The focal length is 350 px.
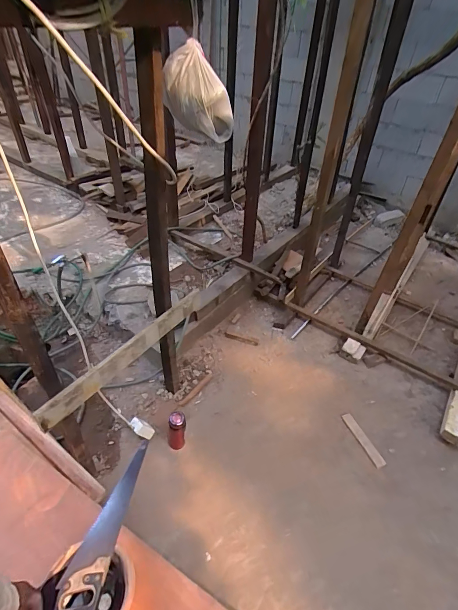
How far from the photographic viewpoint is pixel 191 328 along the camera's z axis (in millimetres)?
2008

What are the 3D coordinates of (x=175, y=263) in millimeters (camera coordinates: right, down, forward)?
(-353, -277, 2316)

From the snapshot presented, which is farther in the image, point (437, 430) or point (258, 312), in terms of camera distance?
point (258, 312)

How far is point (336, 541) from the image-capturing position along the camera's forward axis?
53.72 inches

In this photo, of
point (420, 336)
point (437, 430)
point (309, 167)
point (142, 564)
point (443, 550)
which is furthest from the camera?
point (309, 167)

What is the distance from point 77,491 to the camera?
4.200 ft

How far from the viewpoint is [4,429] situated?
1.463 m

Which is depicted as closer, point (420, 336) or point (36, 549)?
point (36, 549)

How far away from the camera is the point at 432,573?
130.2cm

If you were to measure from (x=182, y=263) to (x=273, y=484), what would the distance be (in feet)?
4.698

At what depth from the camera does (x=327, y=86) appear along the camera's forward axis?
2.056 m

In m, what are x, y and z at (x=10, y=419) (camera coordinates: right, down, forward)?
(-0.940, 0.494, 1.506)

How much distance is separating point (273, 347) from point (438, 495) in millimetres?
1034

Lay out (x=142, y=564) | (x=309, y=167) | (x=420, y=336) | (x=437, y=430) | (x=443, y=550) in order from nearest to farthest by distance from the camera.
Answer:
1. (x=142, y=564)
2. (x=443, y=550)
3. (x=437, y=430)
4. (x=420, y=336)
5. (x=309, y=167)

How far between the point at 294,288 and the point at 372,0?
1.425m

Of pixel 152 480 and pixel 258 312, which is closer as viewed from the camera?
pixel 152 480

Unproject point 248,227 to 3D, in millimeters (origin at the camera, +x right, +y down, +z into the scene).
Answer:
(121, -492, 2210)

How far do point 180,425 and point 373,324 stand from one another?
4.387 feet

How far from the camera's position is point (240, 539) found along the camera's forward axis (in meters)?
1.358

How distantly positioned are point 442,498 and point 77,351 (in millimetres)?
1863

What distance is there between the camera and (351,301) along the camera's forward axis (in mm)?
2425

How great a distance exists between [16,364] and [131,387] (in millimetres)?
646

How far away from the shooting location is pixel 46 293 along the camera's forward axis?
2047 millimetres
